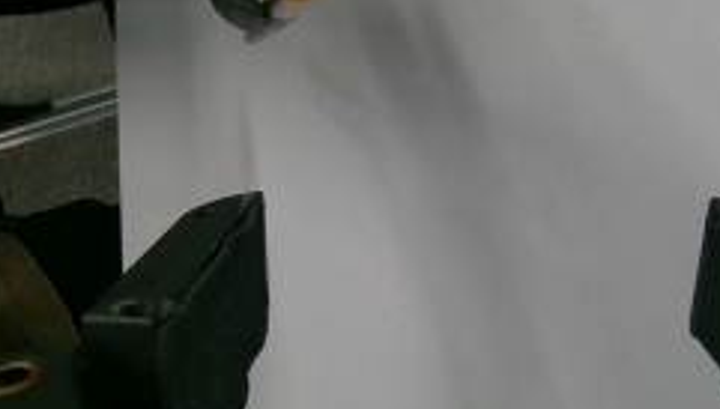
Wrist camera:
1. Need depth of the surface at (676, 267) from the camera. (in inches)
Somewhere near 7.8 in.
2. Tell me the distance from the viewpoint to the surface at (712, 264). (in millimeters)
Maybe 89 mm.
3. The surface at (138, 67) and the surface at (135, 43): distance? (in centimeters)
Estimated: 1.8 cm.
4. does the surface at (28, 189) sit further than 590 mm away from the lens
yes
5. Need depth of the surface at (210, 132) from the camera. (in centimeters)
28.2 cm or so.
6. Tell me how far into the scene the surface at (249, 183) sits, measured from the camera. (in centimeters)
It's 26.1 cm away.
